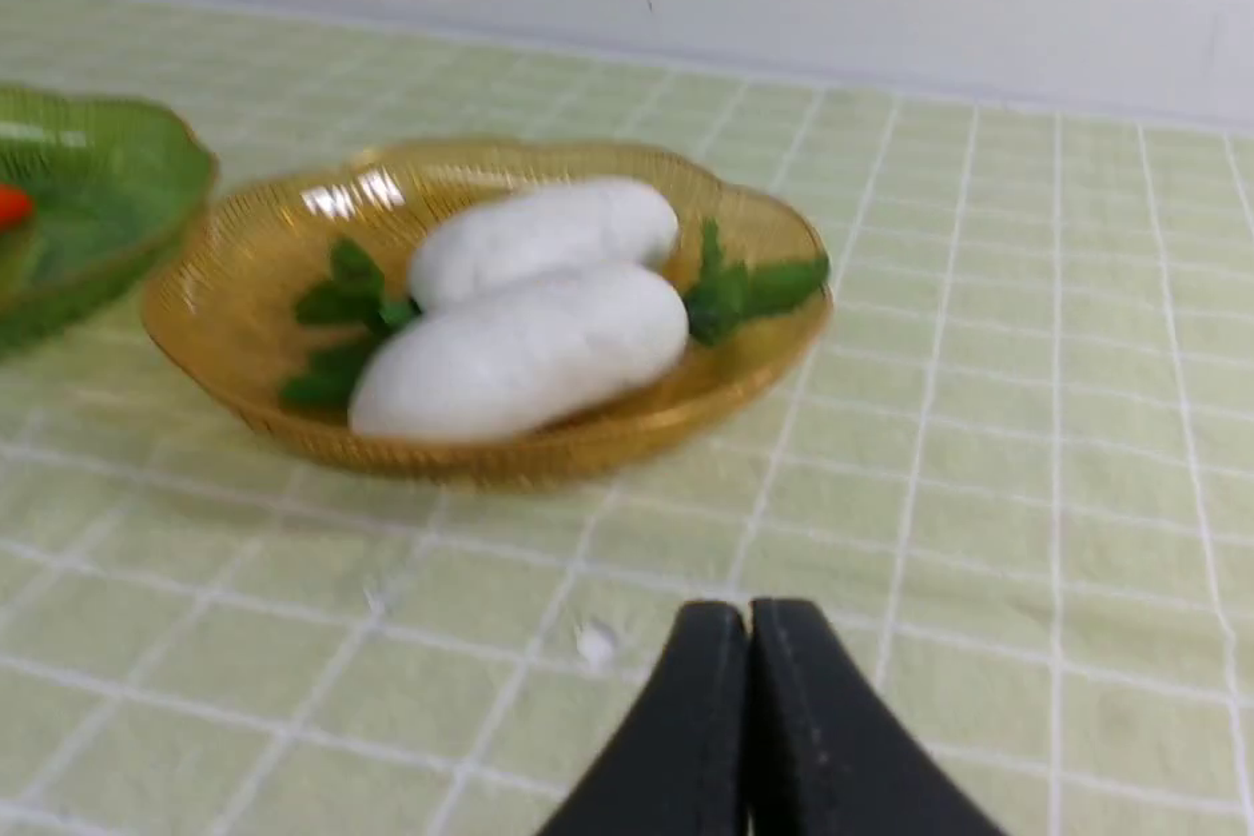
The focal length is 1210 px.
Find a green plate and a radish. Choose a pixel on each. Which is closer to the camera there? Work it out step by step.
Green plate: at (104, 156), depth ~ 55.8 cm
Radish: at (597, 219), depth ~ 48.3 cm
Comparison: 48.3 < 55.8
Answer: radish
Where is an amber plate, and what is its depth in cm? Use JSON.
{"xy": [218, 297], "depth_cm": 46.4}
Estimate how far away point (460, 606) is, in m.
0.358
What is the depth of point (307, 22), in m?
0.836
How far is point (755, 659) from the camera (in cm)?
10.1
